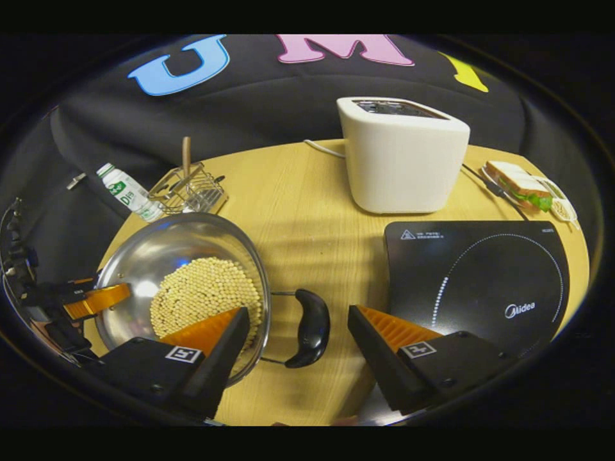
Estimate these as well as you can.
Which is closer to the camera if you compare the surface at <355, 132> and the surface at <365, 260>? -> The surface at <355, 132>.
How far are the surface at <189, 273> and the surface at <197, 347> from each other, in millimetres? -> 147mm.
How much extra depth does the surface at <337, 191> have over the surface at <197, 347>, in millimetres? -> 228mm.
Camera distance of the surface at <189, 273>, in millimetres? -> 191mm.
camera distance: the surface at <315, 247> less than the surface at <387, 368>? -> No.
